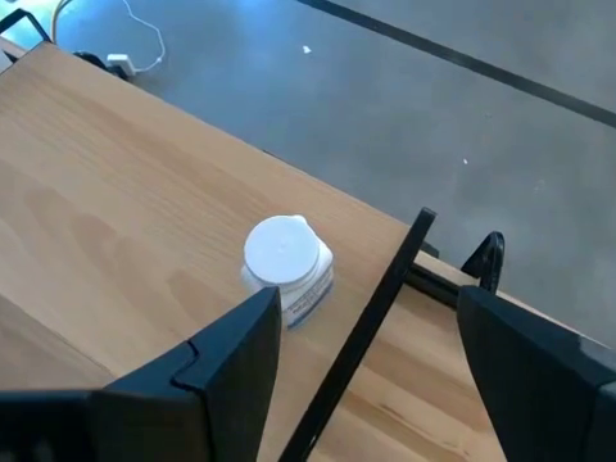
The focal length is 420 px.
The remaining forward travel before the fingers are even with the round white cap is 10.7 centimeters.
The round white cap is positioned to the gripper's left.
